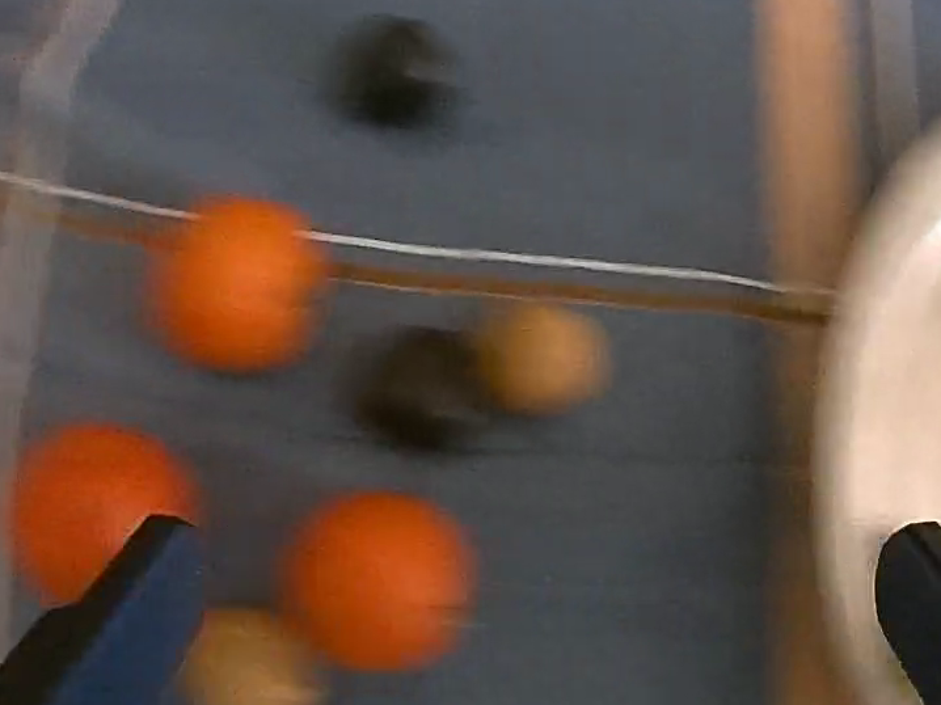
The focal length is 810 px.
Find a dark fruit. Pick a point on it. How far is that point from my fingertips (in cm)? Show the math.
Where the fingertips would meet: pixel (531, 493), depth ≈ 13.1 cm
Dark fruit: pixel (393, 63), depth ≈ 17.5 cm
Forward = object depth - fingertip depth = 17.5 - 13.1 = 4.4 cm
Right of the fingertips ≈ -3.1 cm
Down from the fingertips ≈ -8.4 cm
Distance = √(forward² + right² + down²) = √(4.4² + (-3.1)² + (-8.4)²) = 10.0 cm
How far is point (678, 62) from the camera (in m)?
0.206
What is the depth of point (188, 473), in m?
0.156
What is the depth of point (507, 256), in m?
0.184
